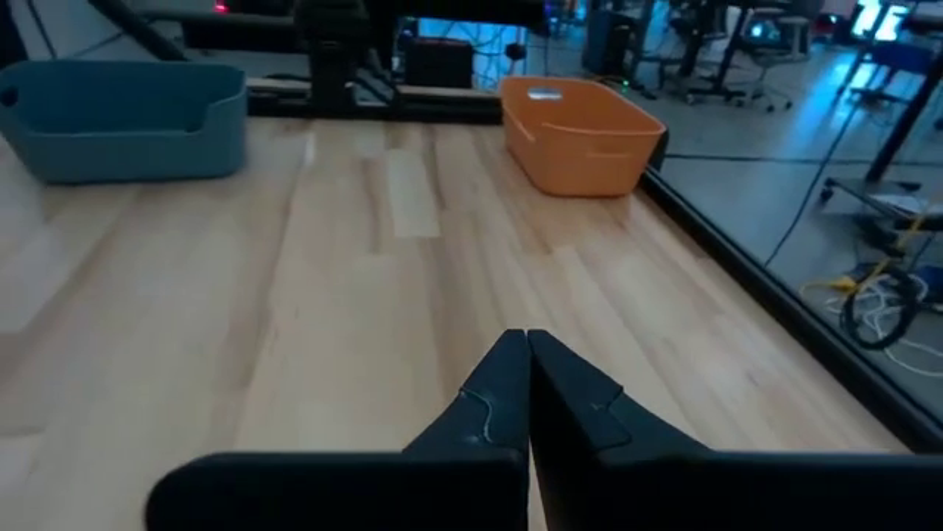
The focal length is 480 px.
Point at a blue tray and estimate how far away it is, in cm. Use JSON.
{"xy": [106, 146], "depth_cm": 41.9}
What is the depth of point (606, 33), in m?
4.302
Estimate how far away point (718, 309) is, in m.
0.385
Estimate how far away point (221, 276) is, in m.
0.353
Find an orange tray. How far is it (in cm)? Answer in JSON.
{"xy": [584, 137], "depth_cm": 46.6}
